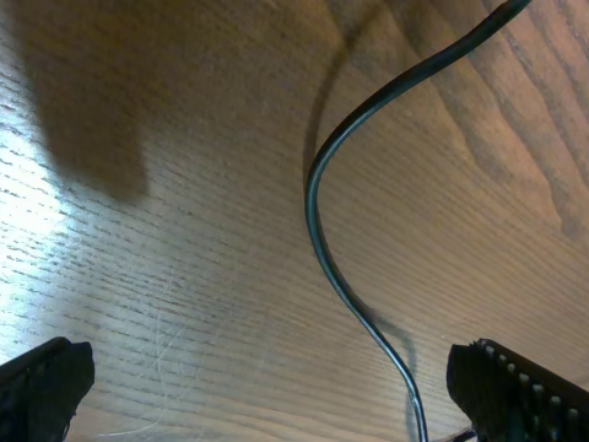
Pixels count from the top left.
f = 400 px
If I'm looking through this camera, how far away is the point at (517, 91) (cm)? Looks like 16.4 cm.
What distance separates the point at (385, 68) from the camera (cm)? Depth: 14.0 cm.
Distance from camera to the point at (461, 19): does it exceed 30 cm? nope
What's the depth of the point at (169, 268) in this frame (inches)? Somewhere near 5.9 in.
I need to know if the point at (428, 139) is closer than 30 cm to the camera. yep
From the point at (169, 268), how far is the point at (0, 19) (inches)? Close to 3.6 in.
